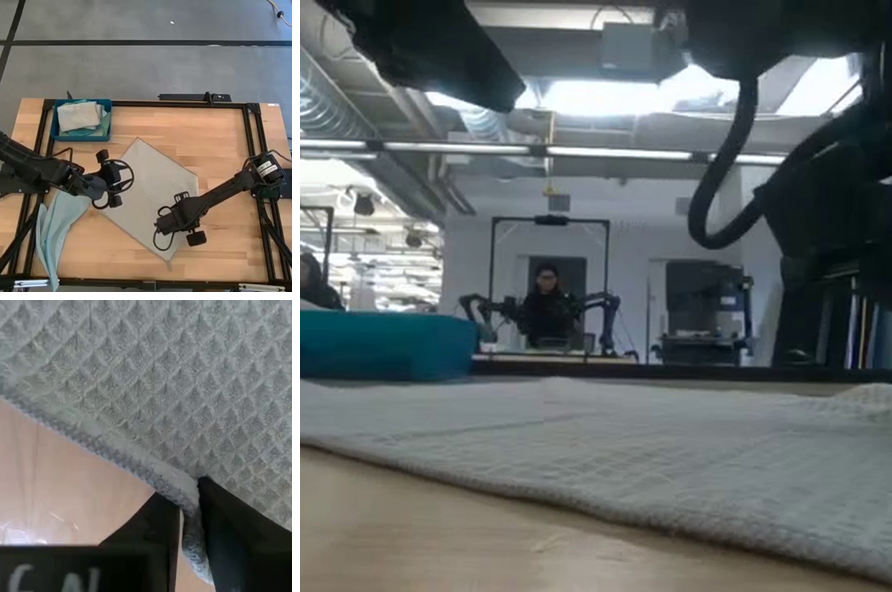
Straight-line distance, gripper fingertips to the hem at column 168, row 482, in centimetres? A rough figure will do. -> approx. 2 cm
